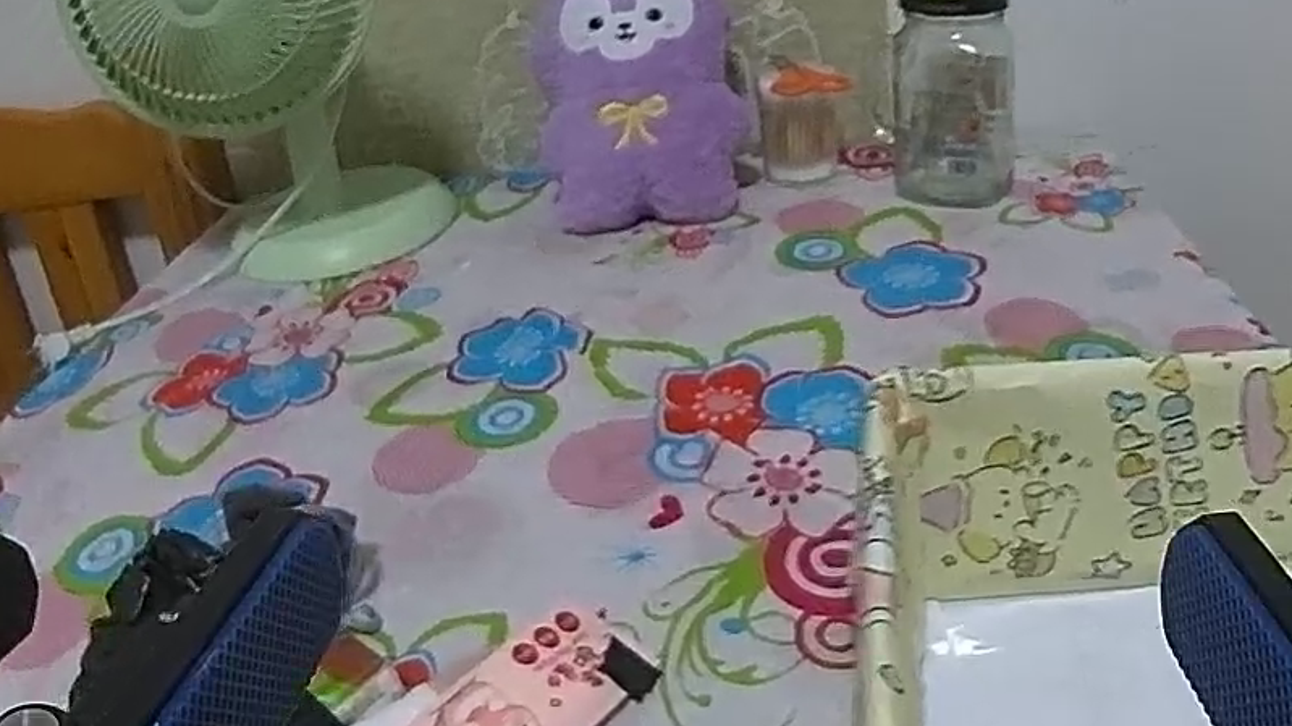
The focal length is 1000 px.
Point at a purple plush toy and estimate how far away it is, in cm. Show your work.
Location: (644, 125)
Endpoints: (538, 83), (725, 66)
Apparent size = √((725 - 538)² + (83 - 66)²) = 188 px
Physical size ≈ 12.8 cm
Depth = focal length × physical size / apparent size = 1000 × 12.8 / 188 = 68.1 cm
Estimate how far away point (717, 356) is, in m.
0.498
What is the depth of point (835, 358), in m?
0.489
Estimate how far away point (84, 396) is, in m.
0.488
